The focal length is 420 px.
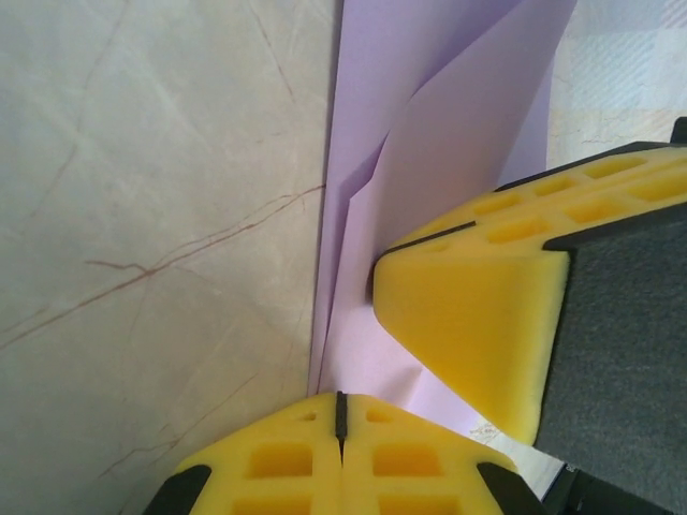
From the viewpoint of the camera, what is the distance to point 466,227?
3.43 inches

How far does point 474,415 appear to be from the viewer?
0.163m

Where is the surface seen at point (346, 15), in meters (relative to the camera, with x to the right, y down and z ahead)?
(0.001, -0.041, 0.070)

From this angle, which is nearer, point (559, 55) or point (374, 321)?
point (374, 321)

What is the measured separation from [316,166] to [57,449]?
56 millimetres

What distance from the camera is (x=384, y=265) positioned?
8.6 cm

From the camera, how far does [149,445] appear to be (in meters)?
0.064

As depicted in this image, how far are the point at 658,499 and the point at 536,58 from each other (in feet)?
0.359

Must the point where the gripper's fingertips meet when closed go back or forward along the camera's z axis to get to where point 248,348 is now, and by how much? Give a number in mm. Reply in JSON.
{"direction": "back", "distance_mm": 20}

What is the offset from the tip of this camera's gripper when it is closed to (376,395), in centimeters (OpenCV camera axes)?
(0.9, -0.1, 1.4)

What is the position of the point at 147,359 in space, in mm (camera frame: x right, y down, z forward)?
(-27, 15, 60)

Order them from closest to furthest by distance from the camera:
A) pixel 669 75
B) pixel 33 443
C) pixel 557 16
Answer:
pixel 33 443 → pixel 557 16 → pixel 669 75

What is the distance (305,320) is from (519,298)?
3.9 cm

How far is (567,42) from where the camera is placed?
0.138m

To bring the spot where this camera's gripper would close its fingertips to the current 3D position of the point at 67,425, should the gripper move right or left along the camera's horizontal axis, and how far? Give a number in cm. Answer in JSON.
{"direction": "left", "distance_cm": 3.6}

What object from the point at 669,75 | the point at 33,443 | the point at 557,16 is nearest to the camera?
the point at 33,443

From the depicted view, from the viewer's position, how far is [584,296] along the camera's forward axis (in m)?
0.060

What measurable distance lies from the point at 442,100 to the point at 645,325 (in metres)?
0.061

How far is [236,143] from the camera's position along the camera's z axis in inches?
2.44

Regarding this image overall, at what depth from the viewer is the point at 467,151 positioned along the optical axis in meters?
0.106

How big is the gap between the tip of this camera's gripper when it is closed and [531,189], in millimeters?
67

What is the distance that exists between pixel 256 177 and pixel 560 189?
6.7 cm

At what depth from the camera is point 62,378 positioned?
53mm

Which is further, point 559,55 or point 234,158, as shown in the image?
point 559,55

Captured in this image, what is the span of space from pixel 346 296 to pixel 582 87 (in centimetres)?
13.6

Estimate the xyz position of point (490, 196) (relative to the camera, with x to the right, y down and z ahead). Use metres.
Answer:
(0.037, -0.015, 0.103)
